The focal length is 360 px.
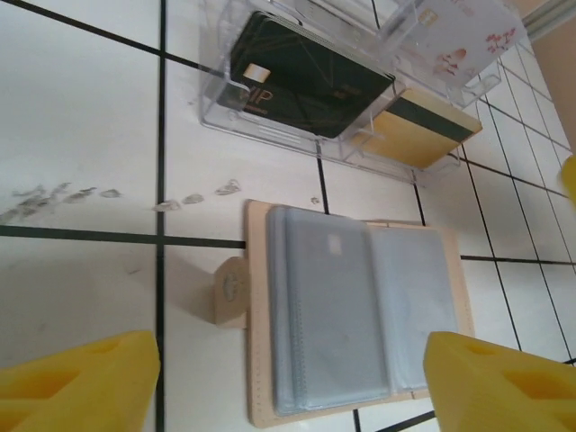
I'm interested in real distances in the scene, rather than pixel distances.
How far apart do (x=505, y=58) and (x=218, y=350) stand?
621 millimetres

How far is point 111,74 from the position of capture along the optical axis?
163 mm

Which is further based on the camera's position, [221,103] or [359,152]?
[359,152]

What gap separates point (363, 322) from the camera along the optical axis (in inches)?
7.59

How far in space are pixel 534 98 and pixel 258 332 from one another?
2.074ft

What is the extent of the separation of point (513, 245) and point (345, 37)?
0.259 metres

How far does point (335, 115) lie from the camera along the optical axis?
21.5 cm

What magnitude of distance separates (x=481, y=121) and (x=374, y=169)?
0.236 meters

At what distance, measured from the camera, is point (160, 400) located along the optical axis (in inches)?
5.26

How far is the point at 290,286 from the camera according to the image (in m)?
0.175

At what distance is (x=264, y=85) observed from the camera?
0.605ft

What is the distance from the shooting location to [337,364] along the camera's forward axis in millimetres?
175

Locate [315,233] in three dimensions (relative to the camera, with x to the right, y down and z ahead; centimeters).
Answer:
(1.6, 0.8, 19.3)

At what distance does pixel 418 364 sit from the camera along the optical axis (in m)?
0.212

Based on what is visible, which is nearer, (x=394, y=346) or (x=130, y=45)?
(x=130, y=45)

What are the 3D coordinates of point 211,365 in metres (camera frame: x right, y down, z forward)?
(-0.031, 0.062, 0.148)

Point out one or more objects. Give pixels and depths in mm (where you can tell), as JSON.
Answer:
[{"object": "clear plastic box", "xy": [216, 112]}, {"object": "flat tan-brown bifold card holder", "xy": [360, 316], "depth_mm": 194}]

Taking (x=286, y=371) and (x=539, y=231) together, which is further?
(x=539, y=231)
